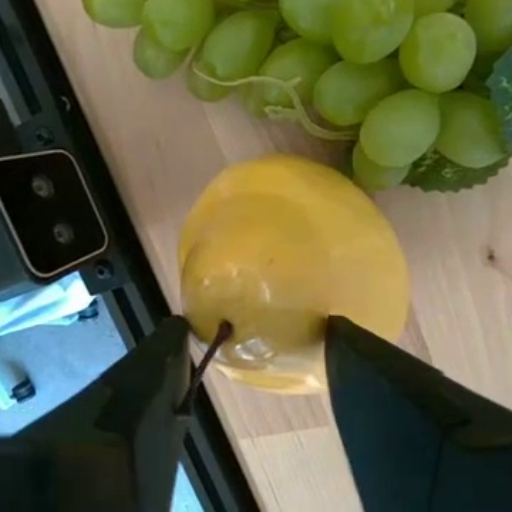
How far is the green grapes near [359, 71] displaced sideways from the gripper fingers? Reply in plain English.
That's 0.026 metres to the right.
offset fingertips→the yellow pear near [295, 268], gripper frame, all three axes
Reply in plain English.
Approximately 0.010 metres to the right, 0.013 metres up and 0.011 metres forward.
Homework: in the wrist camera image, how far above or below the gripper axis is the green grapes near [359, 71]? Reply in plain English.
0.059 metres up.
How far forward along the approach axis does the green grapes near [359, 71] sit relative to the gripper's fingertips? Reply in plain English.
The green grapes near [359, 71] are 0.028 metres ahead.
